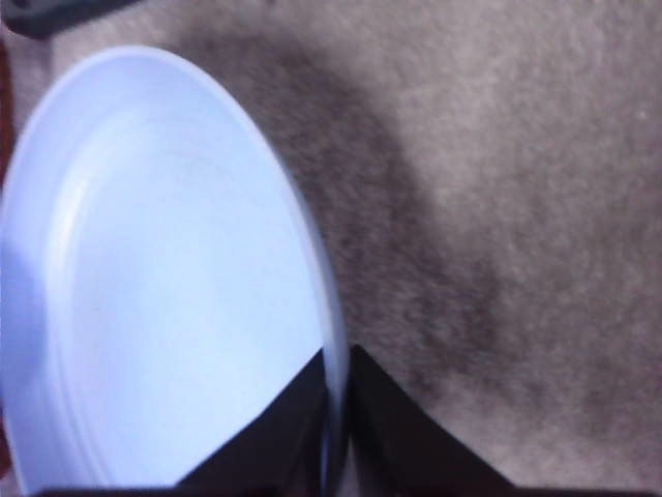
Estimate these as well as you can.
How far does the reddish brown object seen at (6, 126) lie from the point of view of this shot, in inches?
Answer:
9.4
